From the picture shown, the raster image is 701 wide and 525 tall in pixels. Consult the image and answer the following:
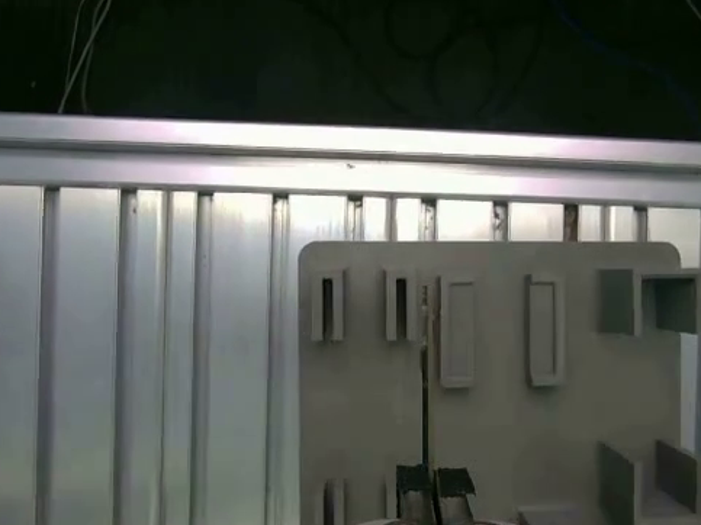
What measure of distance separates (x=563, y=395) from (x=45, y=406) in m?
0.275

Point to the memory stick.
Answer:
(425, 366)

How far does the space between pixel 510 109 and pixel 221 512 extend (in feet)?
3.315

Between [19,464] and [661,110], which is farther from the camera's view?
[661,110]

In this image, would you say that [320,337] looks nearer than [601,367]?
Yes

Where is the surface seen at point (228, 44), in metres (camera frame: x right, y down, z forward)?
(-0.236, -0.425, 1.142)

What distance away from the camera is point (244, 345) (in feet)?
1.022

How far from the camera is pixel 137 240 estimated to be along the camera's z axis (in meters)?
0.314

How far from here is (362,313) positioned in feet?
0.994

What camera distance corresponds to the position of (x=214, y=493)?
1.017ft

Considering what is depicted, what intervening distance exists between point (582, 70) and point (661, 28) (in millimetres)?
191

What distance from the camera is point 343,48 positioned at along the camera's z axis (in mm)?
1138

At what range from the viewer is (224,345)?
31.2 centimetres

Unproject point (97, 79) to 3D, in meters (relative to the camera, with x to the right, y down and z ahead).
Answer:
(-0.485, -0.354, 1.146)

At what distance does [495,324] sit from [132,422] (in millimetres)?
199

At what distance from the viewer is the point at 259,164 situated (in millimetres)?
314

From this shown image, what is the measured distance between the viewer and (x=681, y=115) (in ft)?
3.710

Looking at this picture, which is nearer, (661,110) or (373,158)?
(373,158)
